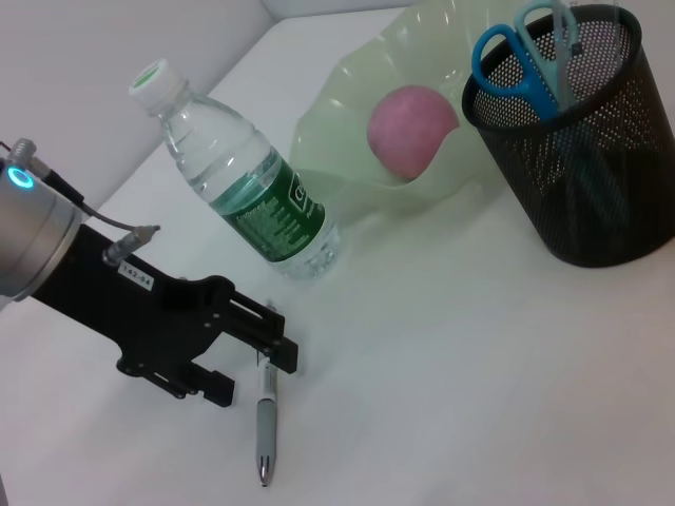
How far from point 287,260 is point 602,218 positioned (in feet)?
0.728

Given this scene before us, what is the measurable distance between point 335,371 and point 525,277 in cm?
12.8

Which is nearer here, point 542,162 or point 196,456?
point 542,162

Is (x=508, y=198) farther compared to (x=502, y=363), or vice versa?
(x=508, y=198)

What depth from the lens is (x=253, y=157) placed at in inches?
16.35

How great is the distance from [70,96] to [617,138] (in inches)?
27.79

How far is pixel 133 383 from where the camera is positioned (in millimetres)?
521

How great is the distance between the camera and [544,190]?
306 millimetres

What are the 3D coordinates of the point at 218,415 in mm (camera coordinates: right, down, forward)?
(-85, 109, 432)

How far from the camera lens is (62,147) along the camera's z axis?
0.807 metres

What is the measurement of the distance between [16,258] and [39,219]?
0.071 ft

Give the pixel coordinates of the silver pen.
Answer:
(265, 423)

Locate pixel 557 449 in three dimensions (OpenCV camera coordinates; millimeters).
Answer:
(95, 87, 286)

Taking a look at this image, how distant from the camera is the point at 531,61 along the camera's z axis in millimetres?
312

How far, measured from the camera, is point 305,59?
761 millimetres

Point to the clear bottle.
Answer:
(240,189)

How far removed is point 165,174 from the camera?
780mm

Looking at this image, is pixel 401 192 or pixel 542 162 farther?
pixel 401 192

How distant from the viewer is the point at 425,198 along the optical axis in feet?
1.417
